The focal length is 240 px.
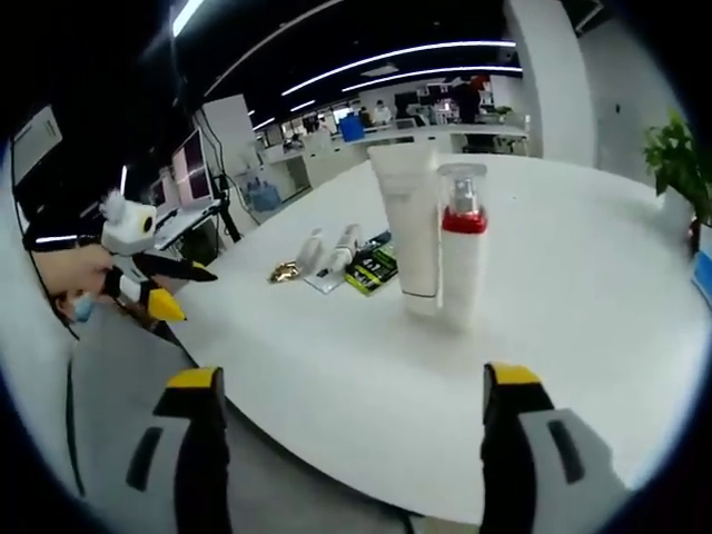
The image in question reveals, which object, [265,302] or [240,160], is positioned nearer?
[265,302]

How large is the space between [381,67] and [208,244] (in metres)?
5.22

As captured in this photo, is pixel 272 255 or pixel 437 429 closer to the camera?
pixel 437 429

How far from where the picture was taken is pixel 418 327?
0.819ft

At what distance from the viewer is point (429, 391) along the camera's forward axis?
18.4cm

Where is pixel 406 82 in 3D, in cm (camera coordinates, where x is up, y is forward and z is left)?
(416.5, 401.7, -120.2)

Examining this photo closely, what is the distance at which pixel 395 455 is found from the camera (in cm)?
14.1

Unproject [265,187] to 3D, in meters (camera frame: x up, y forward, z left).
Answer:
(1.269, 3.452, 1.434)

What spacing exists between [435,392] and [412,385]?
24mm

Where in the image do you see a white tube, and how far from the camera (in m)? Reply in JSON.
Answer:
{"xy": [404, 228], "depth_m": 0.206}

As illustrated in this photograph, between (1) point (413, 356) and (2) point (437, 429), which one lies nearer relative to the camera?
(2) point (437, 429)

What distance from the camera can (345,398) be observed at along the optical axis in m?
0.20

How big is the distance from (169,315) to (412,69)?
235.90 inches

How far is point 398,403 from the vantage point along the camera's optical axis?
0.18m

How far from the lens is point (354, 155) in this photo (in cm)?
262.6

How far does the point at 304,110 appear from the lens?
476.3 cm

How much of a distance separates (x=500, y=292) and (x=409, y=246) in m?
0.15

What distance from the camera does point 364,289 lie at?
0.32m
